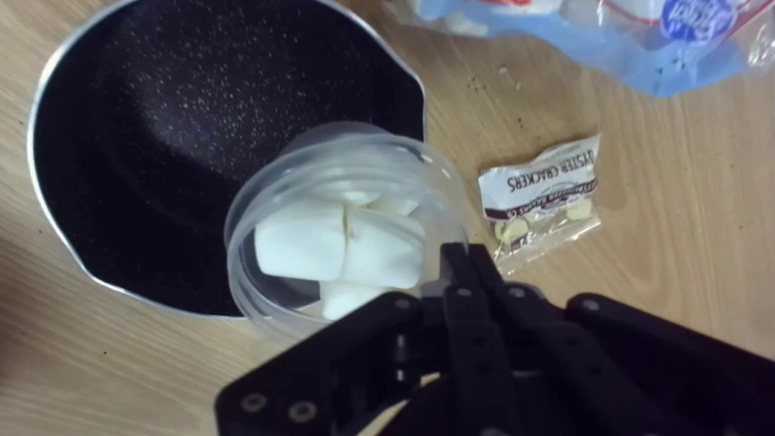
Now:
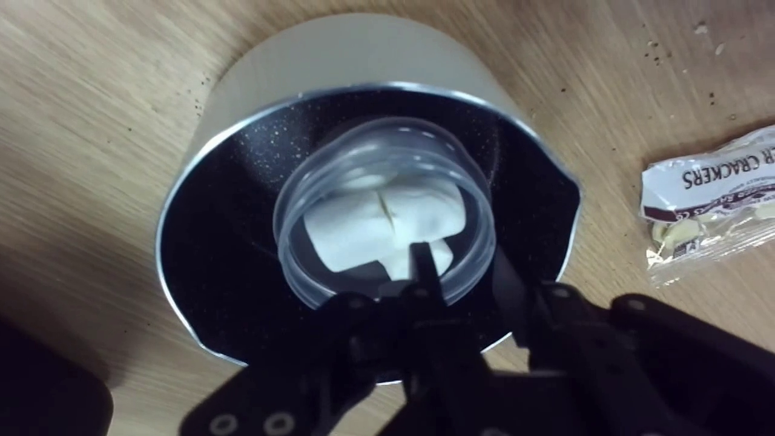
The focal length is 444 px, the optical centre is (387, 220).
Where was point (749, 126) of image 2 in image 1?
[549, 144]
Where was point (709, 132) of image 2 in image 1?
[523, 148]
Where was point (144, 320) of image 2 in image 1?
[19, 329]
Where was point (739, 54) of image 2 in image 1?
[532, 90]
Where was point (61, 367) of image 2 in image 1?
out of view
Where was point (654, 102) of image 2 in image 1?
[479, 123]
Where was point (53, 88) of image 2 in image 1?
out of view
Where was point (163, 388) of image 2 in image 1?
[35, 411]
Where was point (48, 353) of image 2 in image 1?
out of view
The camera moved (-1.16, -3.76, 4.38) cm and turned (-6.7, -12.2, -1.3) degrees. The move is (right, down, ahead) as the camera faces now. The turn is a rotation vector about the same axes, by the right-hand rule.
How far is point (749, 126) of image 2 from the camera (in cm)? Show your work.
In image 1: (549, 144)
Lens distortion: small
Corrected for the turn = (549, 144) rotated by (6.7, 12.2, 1.3) degrees = (677, 83)
Shift in x = 677 − 749 = -72 px
Pixels from centre = 677 − 387 = 290 px
Depth = (focal length × move right − pixels from centre × move ahead) / shift = (444 × (-1.16) − 290 × 4.38) / (-72) = (-515.04 − 1270.2) / (-72) = -1785.24 / (-72) = 24.8 cm
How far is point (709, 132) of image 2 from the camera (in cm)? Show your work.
In image 1: (523, 148)
Lens distortion: small
Corrected for the turn = (523, 148) rotated by (6.7, 12.2, 1.3) degrees = (644, 88)
Shift in x = 644 − 709 = -65 px
Pixels from centre = 644 − 387 = 257 px
Depth = (focal length × move right − pixels from centre × move ahead) / shift = (444 × (-1.16) − 257 × 4.38) / (-65) = (-515.04 − 1125.66) / (-65) = -1640.7 / (-65) = 25.2 cm
